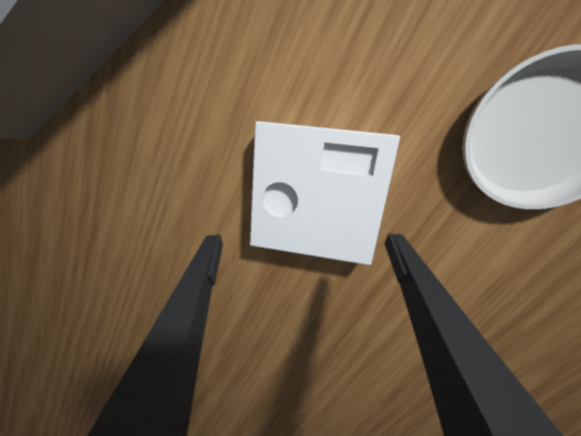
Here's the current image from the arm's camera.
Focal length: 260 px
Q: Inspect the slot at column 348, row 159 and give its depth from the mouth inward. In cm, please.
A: 0.4 cm
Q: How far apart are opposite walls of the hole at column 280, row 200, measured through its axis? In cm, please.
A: 2.2 cm
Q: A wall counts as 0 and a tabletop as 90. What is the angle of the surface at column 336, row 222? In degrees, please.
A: 90 deg
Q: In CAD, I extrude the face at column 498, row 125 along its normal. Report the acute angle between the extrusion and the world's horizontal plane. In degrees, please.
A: 90 deg
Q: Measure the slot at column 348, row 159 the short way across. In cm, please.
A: 1.5 cm
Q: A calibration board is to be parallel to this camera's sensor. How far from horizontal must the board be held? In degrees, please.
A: 22 deg
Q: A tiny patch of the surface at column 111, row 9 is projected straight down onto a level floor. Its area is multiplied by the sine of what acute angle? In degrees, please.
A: 0 deg
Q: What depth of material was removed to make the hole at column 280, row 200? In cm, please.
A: 0.7 cm
